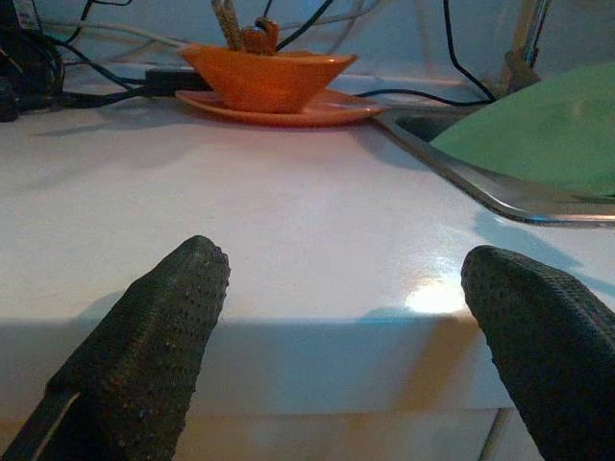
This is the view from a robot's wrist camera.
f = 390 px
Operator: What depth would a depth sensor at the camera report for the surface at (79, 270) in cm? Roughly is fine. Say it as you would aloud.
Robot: Fourteen centimetres.
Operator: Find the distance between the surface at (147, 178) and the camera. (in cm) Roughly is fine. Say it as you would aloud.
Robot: Twenty-three centimetres.
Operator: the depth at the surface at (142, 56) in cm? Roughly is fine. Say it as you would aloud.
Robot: Fifty-five centimetres.
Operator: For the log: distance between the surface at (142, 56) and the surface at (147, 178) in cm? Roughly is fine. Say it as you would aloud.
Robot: Forty-two centimetres.
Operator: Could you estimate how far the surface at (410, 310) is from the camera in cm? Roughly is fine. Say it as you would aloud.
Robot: Thirteen centimetres.
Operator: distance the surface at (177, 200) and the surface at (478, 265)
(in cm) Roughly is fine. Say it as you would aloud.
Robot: Fifteen centimetres.
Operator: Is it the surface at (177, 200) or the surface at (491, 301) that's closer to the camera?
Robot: The surface at (491, 301).
